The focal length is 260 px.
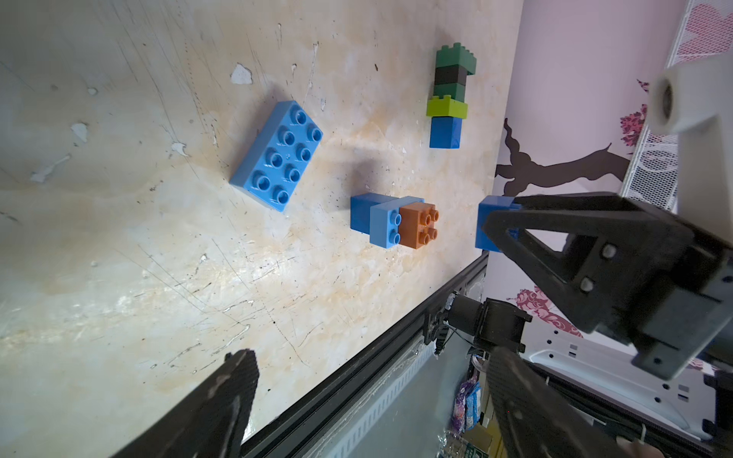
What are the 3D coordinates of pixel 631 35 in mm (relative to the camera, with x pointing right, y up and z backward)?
(552, 362, -535)

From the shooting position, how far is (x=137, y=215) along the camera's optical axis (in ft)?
0.429

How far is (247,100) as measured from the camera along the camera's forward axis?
162 mm

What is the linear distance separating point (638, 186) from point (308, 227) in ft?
2.360

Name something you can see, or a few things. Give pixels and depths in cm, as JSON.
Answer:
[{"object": "loose light blue oblong brick", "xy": [277, 154], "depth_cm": 15.9}]

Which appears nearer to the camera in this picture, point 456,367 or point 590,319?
point 590,319

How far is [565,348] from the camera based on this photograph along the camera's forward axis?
371mm

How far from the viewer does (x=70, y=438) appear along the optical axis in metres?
0.126

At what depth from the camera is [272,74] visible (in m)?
0.171

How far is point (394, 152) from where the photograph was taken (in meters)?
0.300

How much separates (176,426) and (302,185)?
0.537ft

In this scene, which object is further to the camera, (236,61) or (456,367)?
(456,367)

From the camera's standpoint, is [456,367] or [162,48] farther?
[456,367]

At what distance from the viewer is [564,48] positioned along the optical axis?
1.982 feet

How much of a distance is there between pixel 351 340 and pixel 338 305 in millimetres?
57

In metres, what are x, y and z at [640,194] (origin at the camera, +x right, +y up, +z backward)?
(0.587, 0.052, -0.552)

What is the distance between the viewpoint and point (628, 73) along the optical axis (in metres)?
0.549

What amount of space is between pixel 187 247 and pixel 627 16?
2.821 ft
